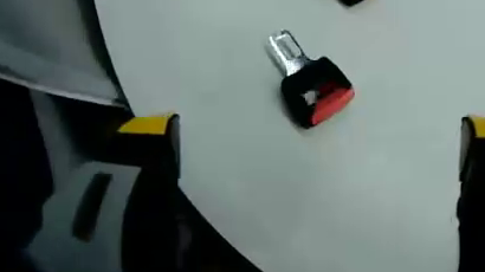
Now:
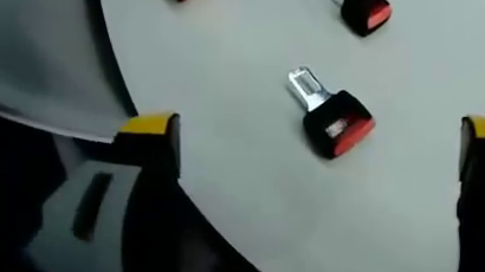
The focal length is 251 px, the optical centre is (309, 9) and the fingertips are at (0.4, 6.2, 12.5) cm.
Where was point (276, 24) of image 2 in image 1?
out of view
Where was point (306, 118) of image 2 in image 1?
[284, 83]
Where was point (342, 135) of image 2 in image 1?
[320, 103]
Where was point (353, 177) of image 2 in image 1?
[331, 150]
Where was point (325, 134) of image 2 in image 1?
[303, 100]
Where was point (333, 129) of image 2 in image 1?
[311, 96]
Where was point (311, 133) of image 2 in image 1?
[289, 99]
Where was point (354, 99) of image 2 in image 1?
[334, 67]
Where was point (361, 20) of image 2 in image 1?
out of view
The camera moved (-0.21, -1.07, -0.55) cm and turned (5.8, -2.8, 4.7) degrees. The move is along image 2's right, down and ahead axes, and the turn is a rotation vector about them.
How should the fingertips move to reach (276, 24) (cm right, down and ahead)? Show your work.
Match in image 1: out of view, so can't triangulate
Depth by eye ≈ 28.2 cm
Right of the camera = (x - centre x) * depth / focal length = (276 - 309) * 28.2 / 251 = -3.7 cm
Down from the camera = (y - centre y) * depth / focal length = (24 - 9) * 28.2 / 251 = 1.7 cm
From the fingertips = (right, down, depth) - fingertips = (-3.7, 1.7, 28.2) - (0.4, 6.2, 12.5) = (-4.1, -4.5, 15.7) cm
Between the fingers? no
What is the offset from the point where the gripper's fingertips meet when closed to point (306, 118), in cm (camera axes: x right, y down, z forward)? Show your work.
Match in image 1: (284, 83)
Lens distortion: small
With the camera's turn undone = (284, 83) rotated by (-5.8, 2.8, -4.7) degrees = (303, 113)
Disparity in y = 113 - 118 = -5 px, too small to triangulate
Depth by eye ≈ 19.8 cm
Right of the camera ≈ -0.2 cm
Down from the camera ≈ 9.2 cm
From the fingertips = (right, down, depth) - fingertips = (-0.2, 9.2, 19.8) - (0.4, 6.2, 12.5) = (-0.6, 3.0, 7.3) cm
Between the fingers? no
